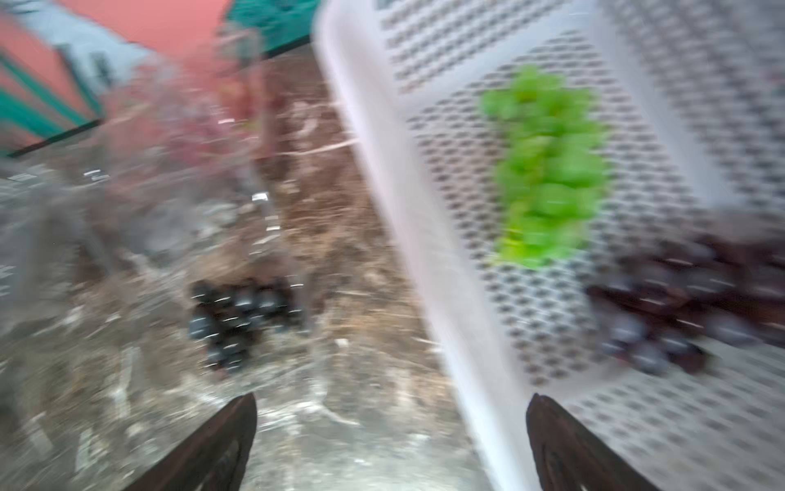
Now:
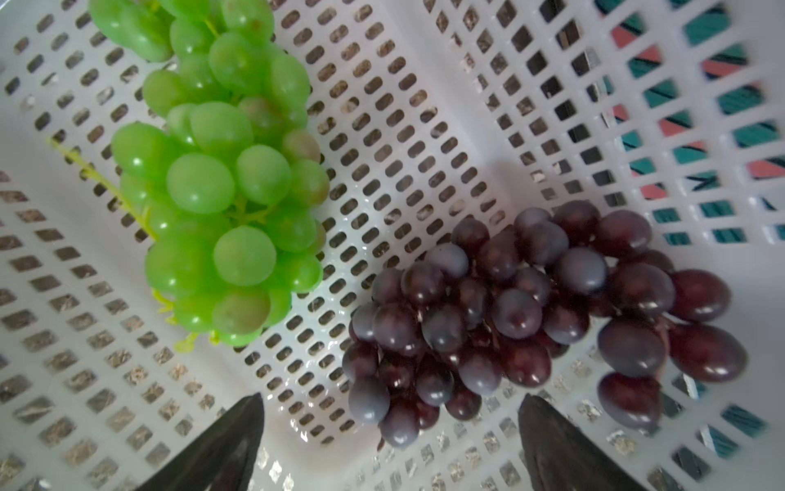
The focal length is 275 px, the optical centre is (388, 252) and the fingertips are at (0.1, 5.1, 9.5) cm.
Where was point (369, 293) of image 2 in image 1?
[601, 276]
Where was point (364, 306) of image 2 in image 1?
[600, 280]
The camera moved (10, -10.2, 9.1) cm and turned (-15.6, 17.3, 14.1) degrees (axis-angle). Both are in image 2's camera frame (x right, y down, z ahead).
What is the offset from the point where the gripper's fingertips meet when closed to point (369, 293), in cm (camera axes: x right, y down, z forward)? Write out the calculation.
Match in image 1: (601, 276)
Lens distortion: small
Without the rotation = (601, 276) rotated by (15.6, -17.3, -14.1) degrees = (487, 166)
Parallax in y = 166 - 293 = -127 px
Pixels from centre = 166 - 252 = -86 px
Depth = (focal length * move down - pixels from centre * move ahead) / parallax = (275 * (-10.2) - (-86) * 9.1) / (-127) = (-2805 - (-782.6)) / (-127) = -2022.4 / (-127) = 15.9 cm
Right of the camera ~ -1.1 cm
Down from the camera ~ 2.2 cm
From the fingertips = (right, down, depth) - fingertips = (-1.1, 2.2, 15.9) - (0.1, 5.1, 9.5) = (-1.2, -2.9, 6.4) cm
Between the fingers? no
